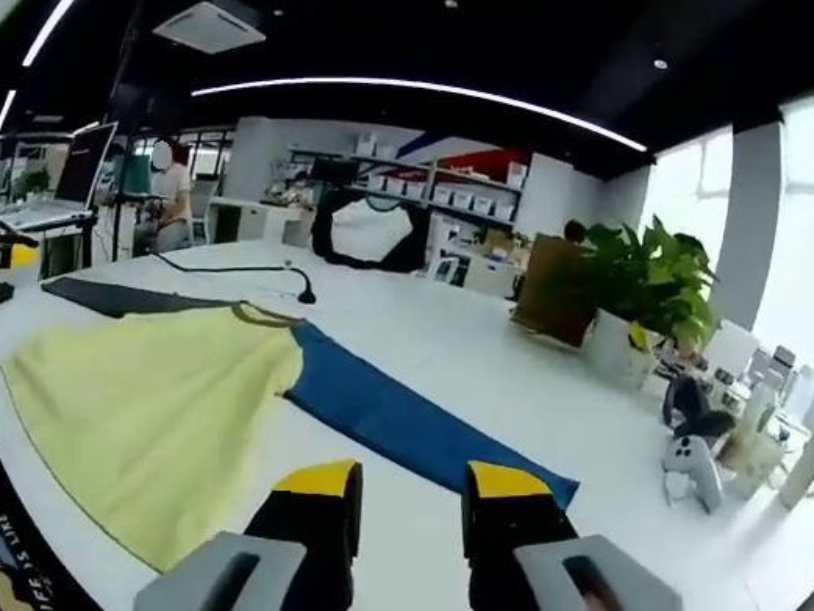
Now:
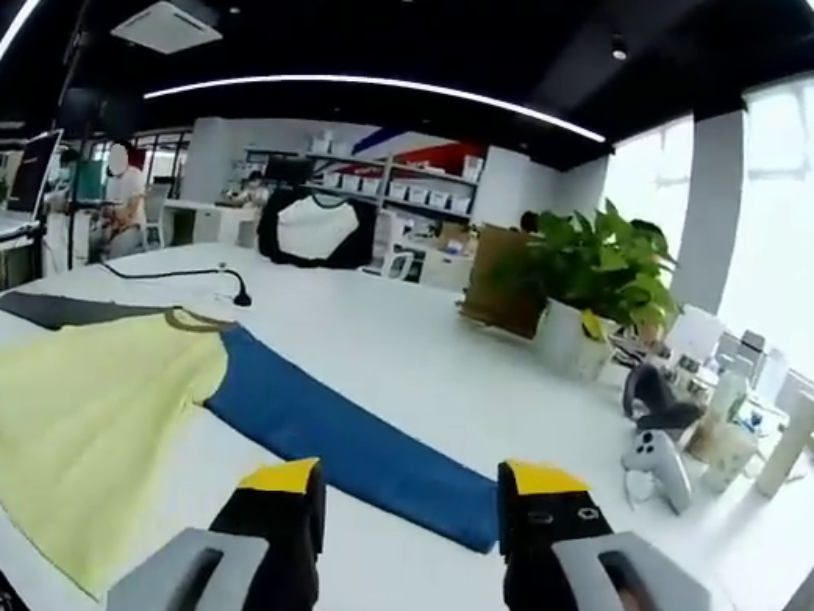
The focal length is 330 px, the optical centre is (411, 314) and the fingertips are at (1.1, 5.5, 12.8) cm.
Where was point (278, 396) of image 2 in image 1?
[357, 390]
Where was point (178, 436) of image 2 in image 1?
[262, 425]
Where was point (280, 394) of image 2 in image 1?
[358, 389]
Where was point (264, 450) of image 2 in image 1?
[350, 440]
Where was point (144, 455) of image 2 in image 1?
[229, 442]
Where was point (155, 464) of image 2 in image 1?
[242, 451]
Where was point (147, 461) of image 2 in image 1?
[234, 448]
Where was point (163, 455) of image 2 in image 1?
[248, 442]
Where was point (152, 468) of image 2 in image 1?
[239, 454]
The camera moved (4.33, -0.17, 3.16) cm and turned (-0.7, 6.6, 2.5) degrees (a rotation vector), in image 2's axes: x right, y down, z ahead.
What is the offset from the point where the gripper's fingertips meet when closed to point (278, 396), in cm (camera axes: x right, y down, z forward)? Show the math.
Same point in image 1: (357, 390)
Lens distortion: too large to triangulate
Depth by eye ≈ 33.5 cm
Right of the camera ≈ -14.6 cm
Down from the camera ≈ 9.0 cm
From the fingertips = (right, down, depth) − fingertips = (-14.6, 9.0, 33.5) − (1.1, 5.5, 12.8) = (-15.7, 3.5, 20.7) cm
Is that point where the fingertips would close? no
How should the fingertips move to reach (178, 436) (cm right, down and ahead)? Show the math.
Same point in image 1: (262, 425)
Lens distortion: too large to triangulate
Depth by eye ≈ 22.9 cm
Right of the camera ≈ -21.1 cm
Down from the camera ≈ 11.1 cm
From the fingertips = (right, down, depth) − fingertips = (-21.1, 11.1, 22.9) − (1.1, 5.5, 12.8) = (-22.2, 5.6, 10.1) cm
Is that point where the fingertips would close? no
